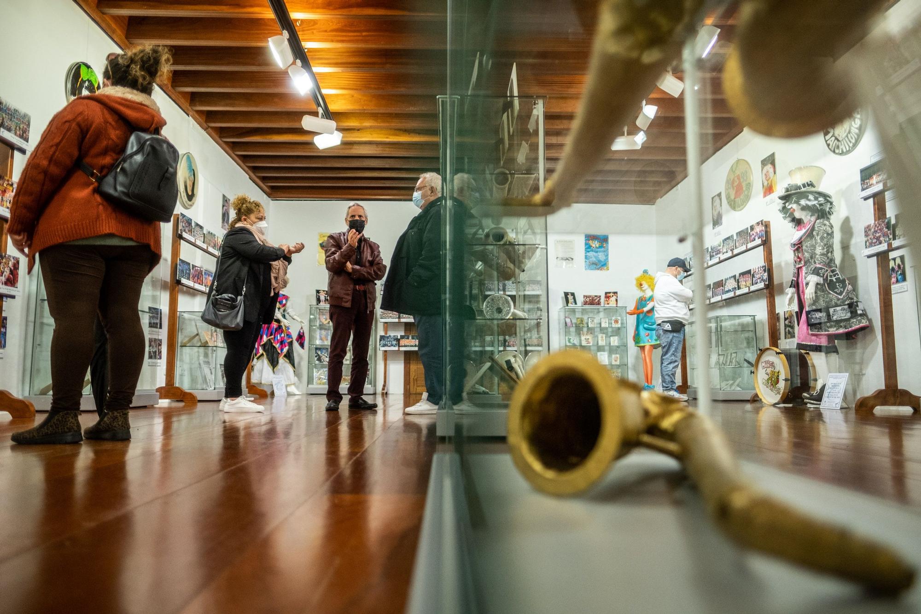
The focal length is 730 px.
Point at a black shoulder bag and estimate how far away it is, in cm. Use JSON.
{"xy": [141, 177], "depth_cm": 302.3}
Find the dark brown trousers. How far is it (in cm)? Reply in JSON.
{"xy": [79, 312], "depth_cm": 295.4}
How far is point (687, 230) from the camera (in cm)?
75.9
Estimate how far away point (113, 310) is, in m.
3.10
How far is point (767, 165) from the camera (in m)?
0.72
